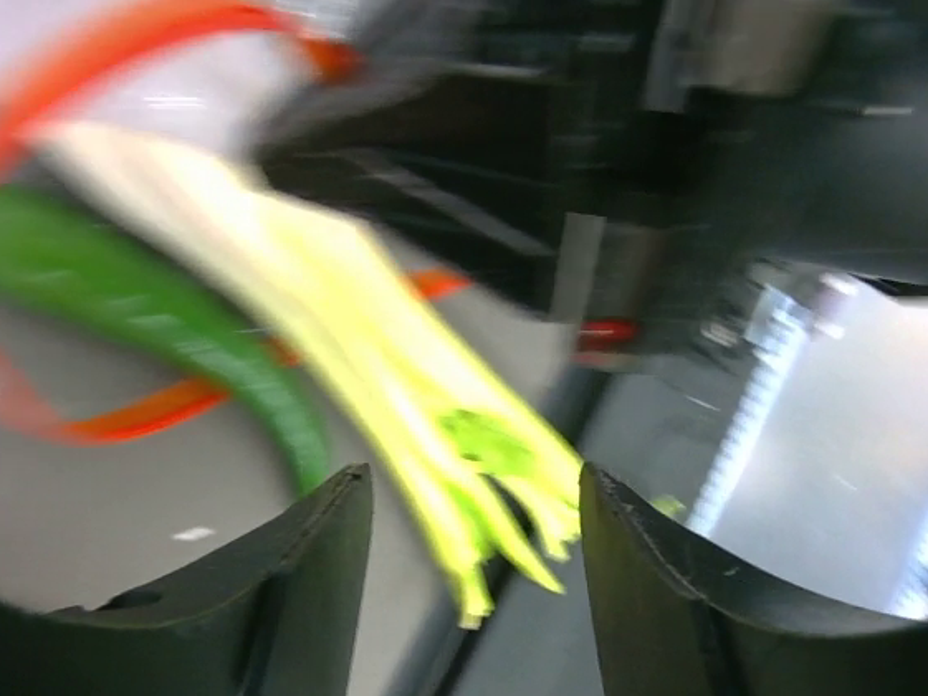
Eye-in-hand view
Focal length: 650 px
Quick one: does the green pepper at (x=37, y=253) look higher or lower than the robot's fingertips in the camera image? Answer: Higher.
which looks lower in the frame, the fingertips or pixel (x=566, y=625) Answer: Pixel (x=566, y=625).
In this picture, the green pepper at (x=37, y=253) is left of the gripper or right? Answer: Left.
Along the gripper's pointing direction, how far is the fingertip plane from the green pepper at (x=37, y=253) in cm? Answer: 6.8 cm.
